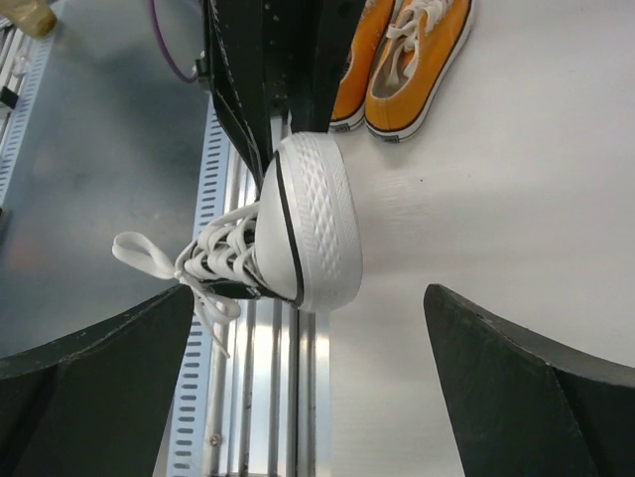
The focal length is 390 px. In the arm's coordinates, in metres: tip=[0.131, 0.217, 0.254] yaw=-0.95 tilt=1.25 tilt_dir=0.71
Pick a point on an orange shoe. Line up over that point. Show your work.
Orange shoe: at (427, 37)
Going straight down, the gripper lands at: (316, 302)
Error right in the picture ~ 0.079 m
Error up in the picture ~ 0.311 m
Picture right, in the arm's axes = (cos(yaw), sin(yaw)) = (cos(-0.95), sin(-0.95)) = (0.582, -0.813)
Picture up, in the arm's axes = (-sin(yaw), cos(yaw)) = (0.813, 0.582)
Move = error right * picture right + error up * picture up = 0.079 * (0.582, -0.813) + 0.311 * (0.813, 0.582) = (0.299, 0.117) m
Goal = tip + move = (0.131, 0.217) + (0.299, 0.117) = (0.430, 0.334) m
Length of the move = sqrt(0.299**2 + 0.117**2) = 0.321 m
Already lined up (within 0.02 m)? 0.321 >= 0.02, so no
